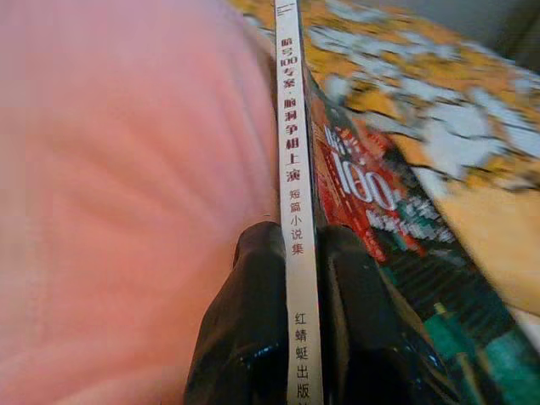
From the lens, the surface at (303, 275) is about 8.3 cm away.
Along the camera's viewing axis, the surface at (84, 227) is 9.0 cm out.
The surface at (176, 239) appears at a camera distance of 9.9 cm.
In camera coordinates, the surface at (105, 147) has a depth of 10.6 cm.
The surface at (168, 248) appears at a camera distance of 9.7 cm.
Seen from the camera, the surface at (13, 261) lies at a depth of 8.4 cm.
The segment joining the surface at (105, 147) and the surface at (176, 239) has a length of 3.7 cm.
The segment joining the surface at (13, 261) and the surface at (303, 275) has a length of 7.1 cm.
